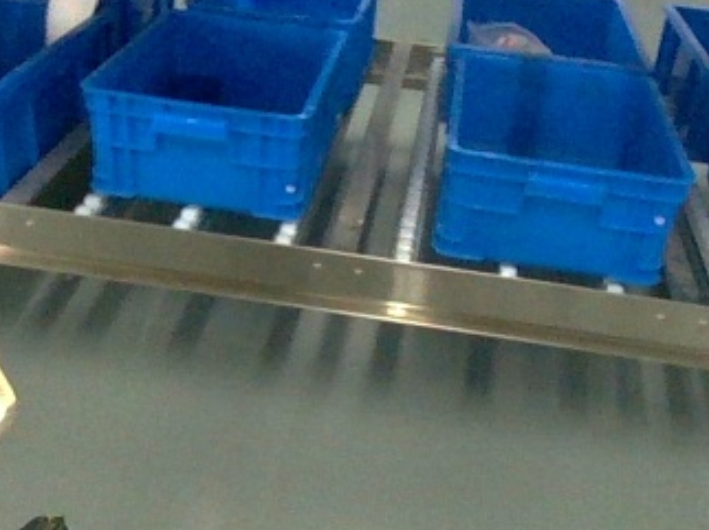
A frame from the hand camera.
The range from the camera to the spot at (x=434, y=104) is 1.695 m.
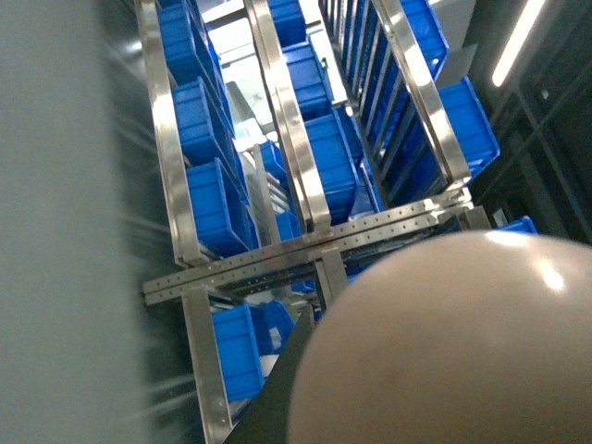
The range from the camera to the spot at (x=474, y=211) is 1.301 m.
